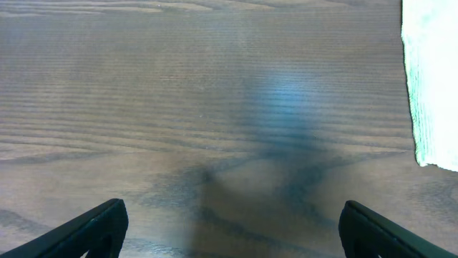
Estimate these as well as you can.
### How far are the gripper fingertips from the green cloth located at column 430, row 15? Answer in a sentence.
Measured at the fingertips, my distance to the green cloth located at column 430, row 15 is 31.6 cm.

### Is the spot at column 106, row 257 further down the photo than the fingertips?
Yes.

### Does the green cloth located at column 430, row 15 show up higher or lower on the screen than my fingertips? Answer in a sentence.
The green cloth located at column 430, row 15 is higher in the image.

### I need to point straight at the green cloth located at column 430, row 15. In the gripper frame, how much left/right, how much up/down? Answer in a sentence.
The in-plane displacement from the gripper axis to the green cloth located at column 430, row 15 amounts to 22.1 cm right and 7.3 cm up.

